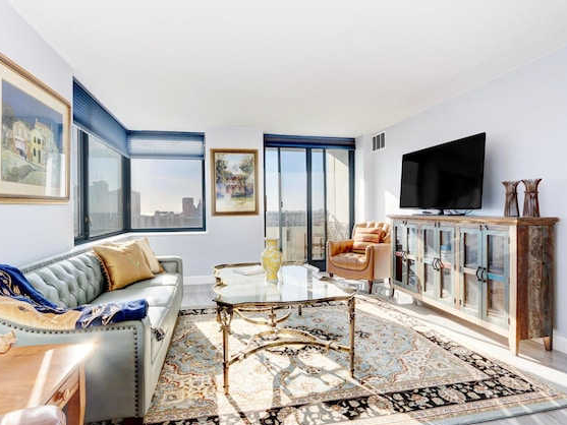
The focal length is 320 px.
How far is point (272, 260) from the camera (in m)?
2.773
